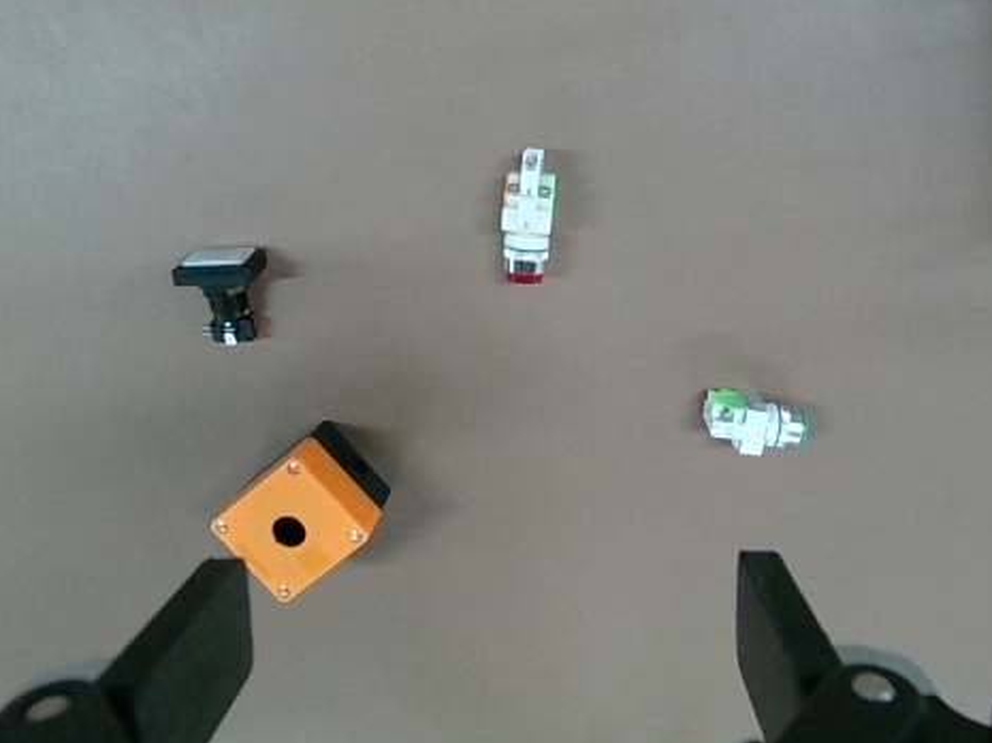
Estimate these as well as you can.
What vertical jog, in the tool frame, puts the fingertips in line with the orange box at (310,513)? 12.7 cm down
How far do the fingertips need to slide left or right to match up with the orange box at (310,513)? 14.1 cm to the left
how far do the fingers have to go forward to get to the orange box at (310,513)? 34.3 cm
